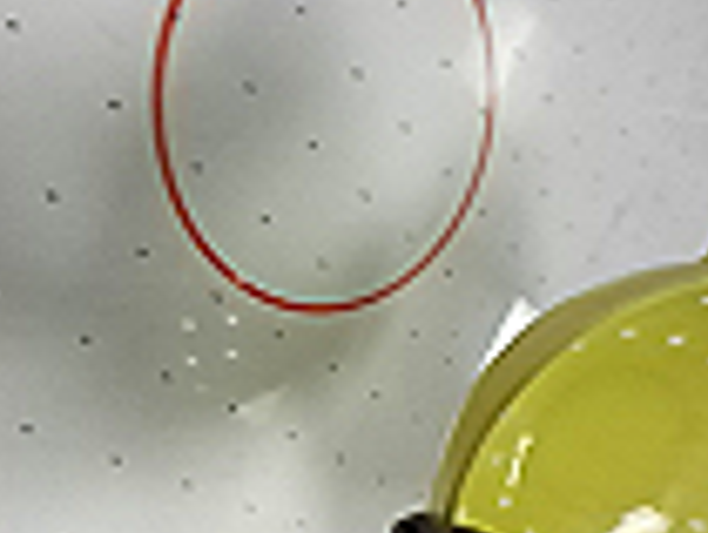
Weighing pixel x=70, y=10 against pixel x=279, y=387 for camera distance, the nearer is pixel x=70, y=10.
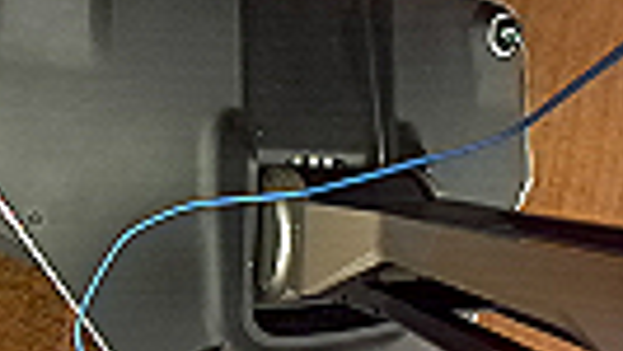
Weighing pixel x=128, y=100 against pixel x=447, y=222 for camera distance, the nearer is pixel x=447, y=222.
